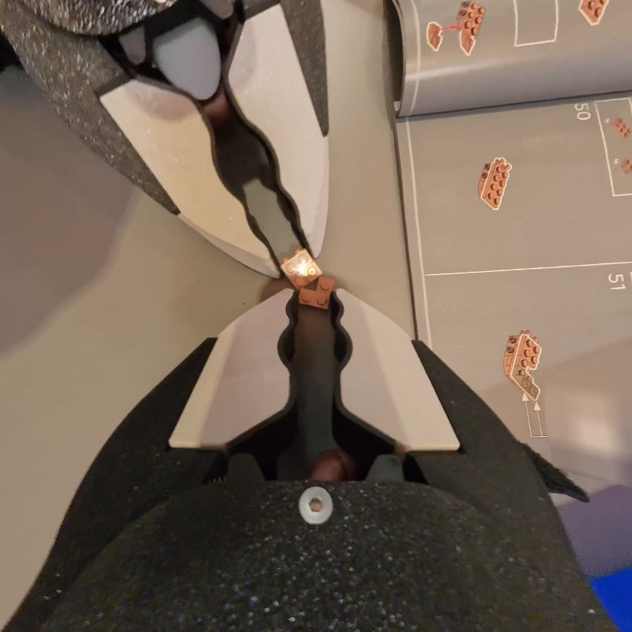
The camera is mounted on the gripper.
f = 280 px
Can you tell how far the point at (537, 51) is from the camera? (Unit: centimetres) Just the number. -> 13
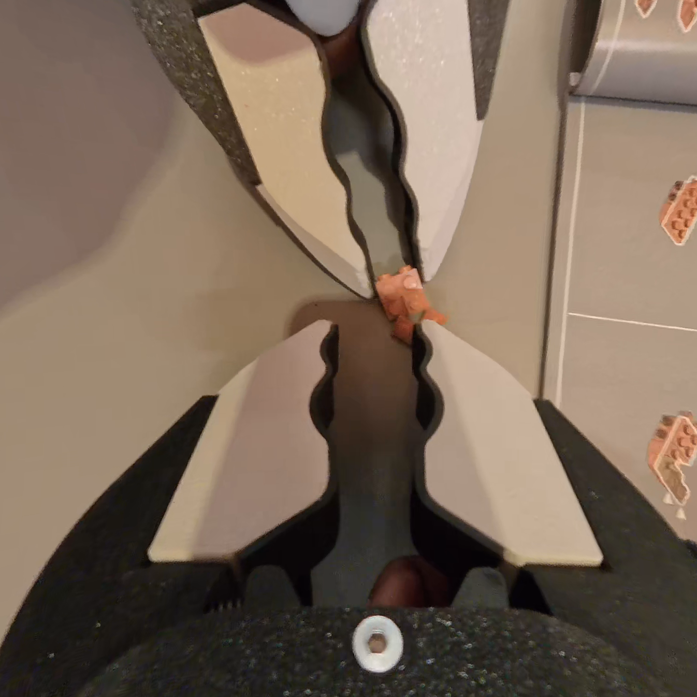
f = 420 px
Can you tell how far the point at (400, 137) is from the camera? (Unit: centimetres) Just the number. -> 12
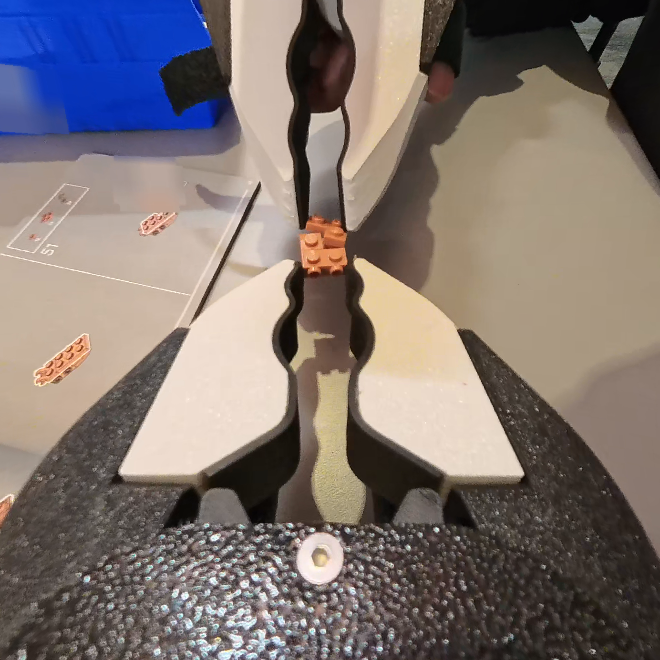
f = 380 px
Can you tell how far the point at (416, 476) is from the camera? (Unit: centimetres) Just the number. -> 7
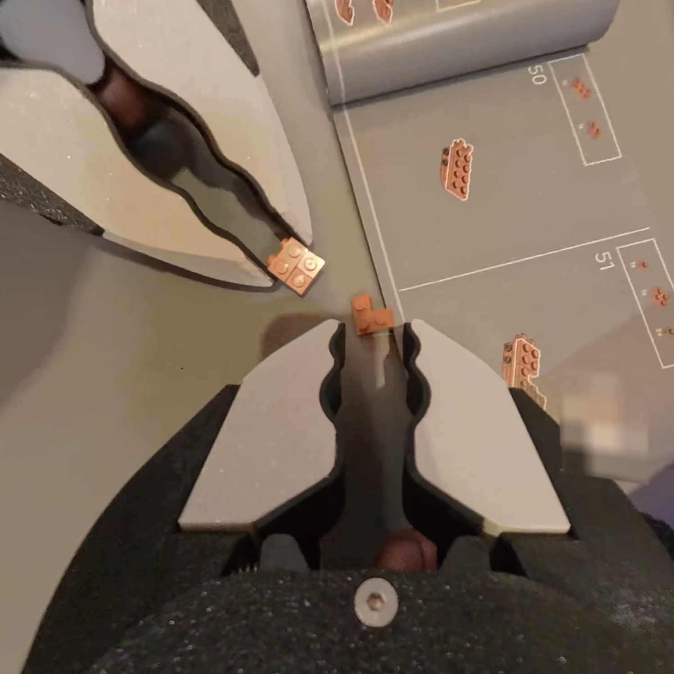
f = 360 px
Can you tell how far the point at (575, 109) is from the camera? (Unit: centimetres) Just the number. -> 16
